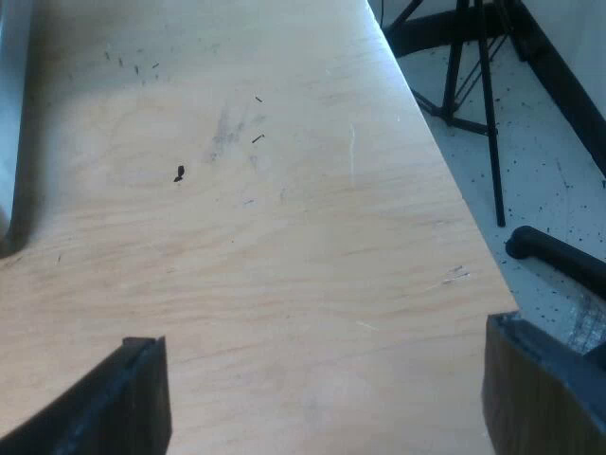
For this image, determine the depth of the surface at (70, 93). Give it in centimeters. 42.7 cm
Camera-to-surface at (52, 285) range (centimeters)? 33.3 cm
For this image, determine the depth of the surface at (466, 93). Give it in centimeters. 145.8 cm
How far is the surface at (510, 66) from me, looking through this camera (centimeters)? 154.3 cm
